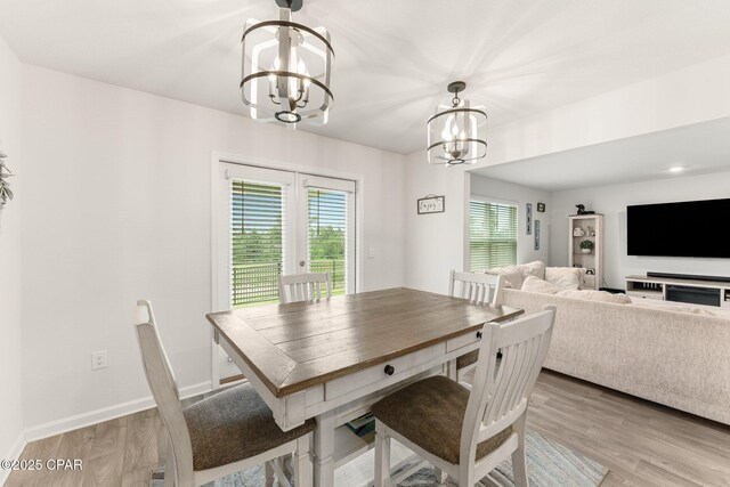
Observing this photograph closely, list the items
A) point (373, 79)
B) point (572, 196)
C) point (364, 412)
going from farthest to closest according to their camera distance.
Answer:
point (572, 196), point (373, 79), point (364, 412)

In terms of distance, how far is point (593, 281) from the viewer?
224 inches

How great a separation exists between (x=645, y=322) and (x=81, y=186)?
161 inches

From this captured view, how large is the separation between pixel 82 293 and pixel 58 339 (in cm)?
31

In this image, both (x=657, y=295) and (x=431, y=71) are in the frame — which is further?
(x=657, y=295)

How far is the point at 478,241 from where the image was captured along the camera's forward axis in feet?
16.4

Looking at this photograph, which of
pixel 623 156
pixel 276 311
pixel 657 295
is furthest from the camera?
pixel 657 295

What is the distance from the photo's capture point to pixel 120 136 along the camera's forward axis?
228cm

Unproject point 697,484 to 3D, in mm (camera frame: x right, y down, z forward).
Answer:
(1700, 1231, 1601)

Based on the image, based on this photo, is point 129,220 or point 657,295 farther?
point 657,295

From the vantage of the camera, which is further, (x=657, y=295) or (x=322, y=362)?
(x=657, y=295)

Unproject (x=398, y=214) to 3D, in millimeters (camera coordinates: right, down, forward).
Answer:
(435, -368, 4043)

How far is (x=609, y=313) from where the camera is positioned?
2.45m

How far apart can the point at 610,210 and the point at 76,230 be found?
24.5 ft

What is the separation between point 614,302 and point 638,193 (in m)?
4.28

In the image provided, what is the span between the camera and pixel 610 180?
17.6 feet

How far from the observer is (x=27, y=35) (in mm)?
1715

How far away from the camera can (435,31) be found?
1.68 metres

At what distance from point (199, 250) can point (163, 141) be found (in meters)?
0.89

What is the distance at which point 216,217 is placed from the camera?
268 centimetres

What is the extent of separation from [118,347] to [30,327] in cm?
49

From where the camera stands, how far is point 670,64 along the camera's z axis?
2.00 m

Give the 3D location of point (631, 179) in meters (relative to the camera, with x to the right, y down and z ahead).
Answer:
(4.48, -1.08, 5.27)
